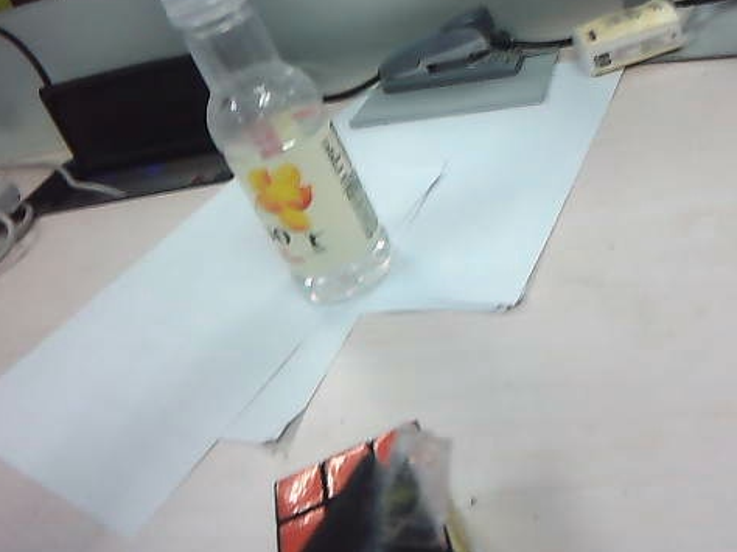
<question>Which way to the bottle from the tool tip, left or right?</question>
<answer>left</answer>
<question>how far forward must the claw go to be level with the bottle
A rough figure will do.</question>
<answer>27 cm</answer>
